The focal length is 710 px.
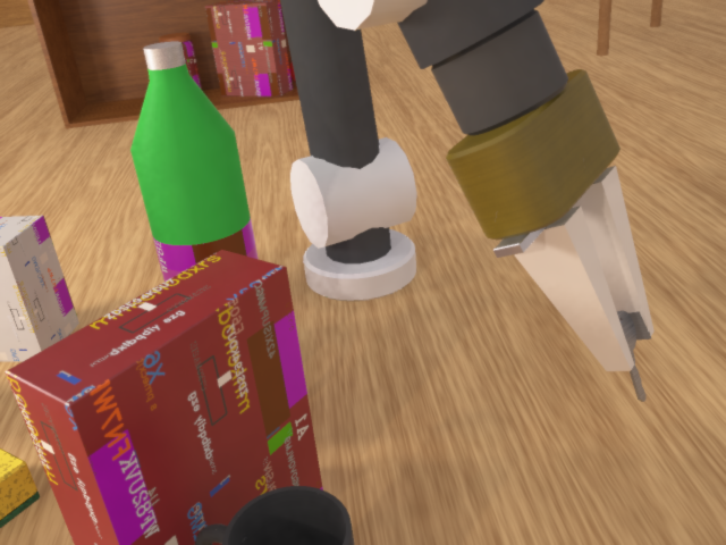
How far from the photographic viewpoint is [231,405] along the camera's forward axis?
1.415ft

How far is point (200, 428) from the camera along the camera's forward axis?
0.413 m

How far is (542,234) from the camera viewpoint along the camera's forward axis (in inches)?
16.05

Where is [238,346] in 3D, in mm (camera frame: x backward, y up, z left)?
(-425, -45, 74)

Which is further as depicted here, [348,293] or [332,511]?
[348,293]

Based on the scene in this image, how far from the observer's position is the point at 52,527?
1.773 ft

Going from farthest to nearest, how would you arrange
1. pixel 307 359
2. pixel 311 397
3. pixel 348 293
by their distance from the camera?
pixel 348 293 → pixel 307 359 → pixel 311 397

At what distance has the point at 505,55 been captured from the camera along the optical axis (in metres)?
0.378

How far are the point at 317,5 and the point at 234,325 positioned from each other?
41.2 cm

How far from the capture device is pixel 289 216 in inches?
40.94

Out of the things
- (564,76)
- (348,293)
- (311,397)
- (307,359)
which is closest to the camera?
(564,76)

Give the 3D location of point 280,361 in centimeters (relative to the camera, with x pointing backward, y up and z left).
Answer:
(-46.1, -5.8, 5.3)

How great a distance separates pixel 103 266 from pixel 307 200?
33.7 centimetres

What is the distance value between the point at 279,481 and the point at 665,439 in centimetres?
30.5

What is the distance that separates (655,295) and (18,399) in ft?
2.031

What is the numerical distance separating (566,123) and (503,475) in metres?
0.279

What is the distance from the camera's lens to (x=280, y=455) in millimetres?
482

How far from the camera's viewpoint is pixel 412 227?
0.963 meters

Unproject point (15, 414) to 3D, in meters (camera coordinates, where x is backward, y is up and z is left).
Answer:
(-0.672, -0.135, 0.329)

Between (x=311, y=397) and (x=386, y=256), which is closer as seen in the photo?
(x=311, y=397)

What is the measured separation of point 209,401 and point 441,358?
1.049 ft

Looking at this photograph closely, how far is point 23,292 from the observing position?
0.716 metres
